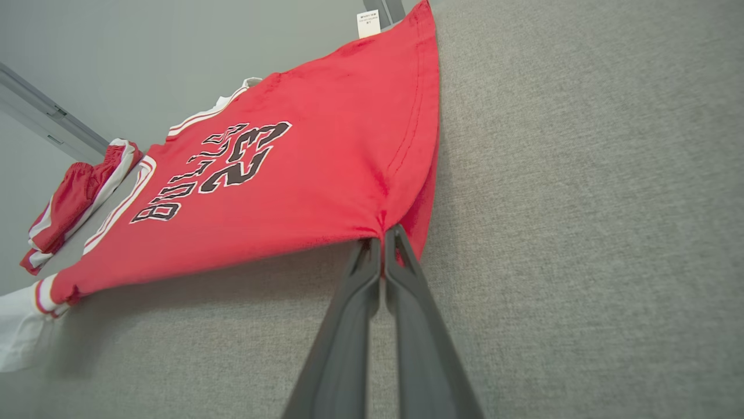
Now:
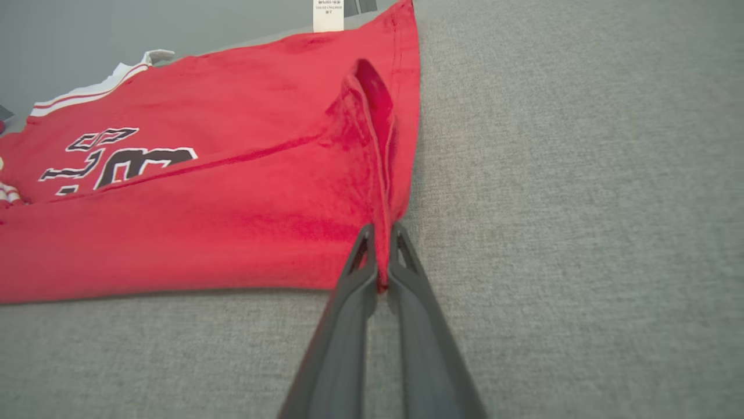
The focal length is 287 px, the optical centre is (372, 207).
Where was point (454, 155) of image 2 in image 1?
[466, 86]
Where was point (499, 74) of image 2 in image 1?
[498, 32]
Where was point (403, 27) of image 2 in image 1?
[423, 19]
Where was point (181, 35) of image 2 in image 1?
[255, 76]
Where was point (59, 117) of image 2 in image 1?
[187, 133]
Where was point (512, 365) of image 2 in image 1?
[507, 183]
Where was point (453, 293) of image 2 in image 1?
[468, 157]
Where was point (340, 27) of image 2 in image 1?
[378, 30]
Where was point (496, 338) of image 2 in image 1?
[496, 172]
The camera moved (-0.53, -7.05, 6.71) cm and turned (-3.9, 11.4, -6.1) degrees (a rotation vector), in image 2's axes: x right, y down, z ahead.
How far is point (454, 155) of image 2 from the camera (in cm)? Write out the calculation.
Same point in image 1: (466, 86)
Lens distortion: small
Without the rotation = (466, 86) rotated by (3.9, -11.4, 6.1) degrees = (421, 76)
Disparity in y = 76 - 155 = -79 px
Pixels from centre = 76 - 207 = -131 px
Depth = (focal length · move down - pixels from centre · move ahead) / disparity = (287 · (-7.05) - (-131) · 6.71) / (-79) = (-2023.35 - (-879.01)) / (-79) = -1144.34 / (-79) = 14.5 cm
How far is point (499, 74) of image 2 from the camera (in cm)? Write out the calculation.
Same point in image 1: (498, 32)
Lens distortion: small
Without the rotation = (498, 32) rotated by (3.9, -11.4, 6.1) degrees = (456, 29)
Disparity in y = 29 - 74 = -45 px
Pixels from centre = 29 - 207 = -178 px
Depth = (focal length · move down - pixels from centre · move ahead) / disparity = (287 · (-7.05) - (-178) · 6.71) / (-45) = (-2023.35 - (-1194.38)) / (-45) = -828.97 / (-45) = 18.4 cm
